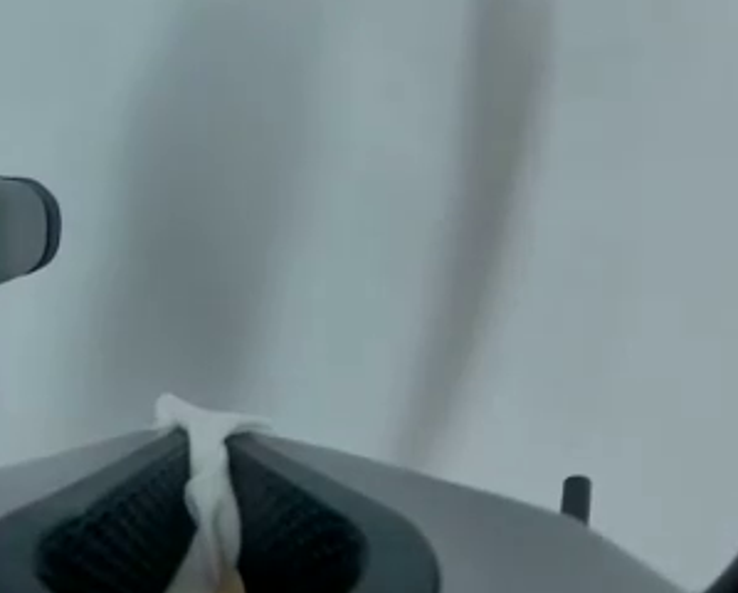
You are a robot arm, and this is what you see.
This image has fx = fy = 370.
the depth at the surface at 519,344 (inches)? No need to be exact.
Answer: 17 in
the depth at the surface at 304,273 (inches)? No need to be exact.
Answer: 17 in
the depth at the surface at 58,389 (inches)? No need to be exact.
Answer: 21 in
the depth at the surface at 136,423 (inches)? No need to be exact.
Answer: 21 in
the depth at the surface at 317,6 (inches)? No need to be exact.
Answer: 13 in
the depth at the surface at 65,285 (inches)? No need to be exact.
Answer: 18 in
